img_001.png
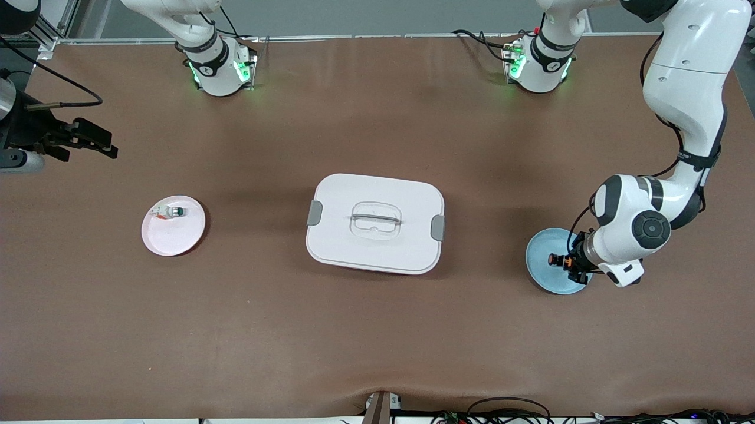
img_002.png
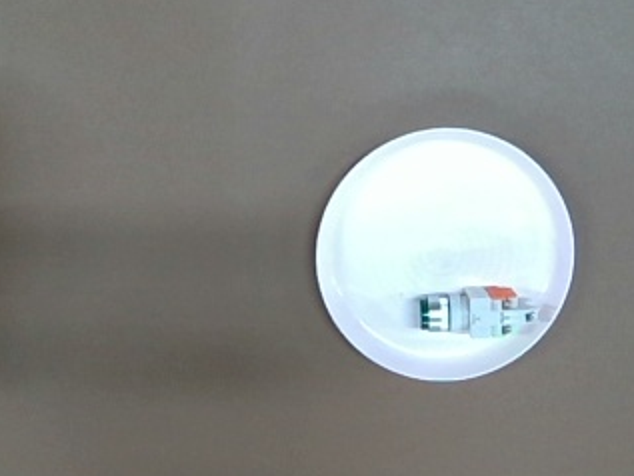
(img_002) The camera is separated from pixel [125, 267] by 0.590 m.
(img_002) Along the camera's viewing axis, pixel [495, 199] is 0.566 m out.
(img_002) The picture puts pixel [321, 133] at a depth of 0.569 m.
